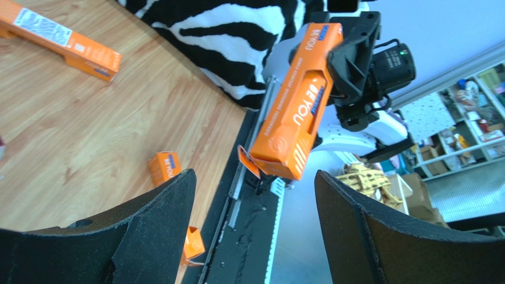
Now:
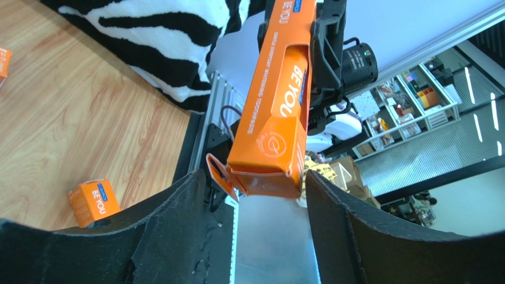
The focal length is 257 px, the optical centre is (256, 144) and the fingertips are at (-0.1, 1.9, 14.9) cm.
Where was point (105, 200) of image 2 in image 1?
[173, 167]
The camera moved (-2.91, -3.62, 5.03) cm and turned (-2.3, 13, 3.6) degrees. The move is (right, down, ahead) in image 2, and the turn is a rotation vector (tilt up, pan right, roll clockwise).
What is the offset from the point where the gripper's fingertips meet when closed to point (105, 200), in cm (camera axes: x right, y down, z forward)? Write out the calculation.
In image 1: (173, 167)
Lens distortion: small
With the camera's turn undone = (173, 167) rotated by (2.3, -13, -3.6) degrees = (104, 166)
Disparity in y = 166 - 200 = -34 px
Pixels from centre = 166 - 144 = 22 px
Depth = (focal length · move down - pixels from centre · move ahead) / disparity = (257 · (-3.62) - 22 · 5.03) / (-34) = (-930.34 - 110.66) / (-34) = -1041 / (-34) = 30.6 cm
Right of the camera ≈ -18.1 cm
Down from the camera ≈ 6.8 cm
From the fingertips = (right, down, depth) - fingertips = (-18.1, 6.8, 30.6) - (-0.1, 1.9, 14.9) = (-18.0, 4.9, 15.7) cm
Between the fingers? no
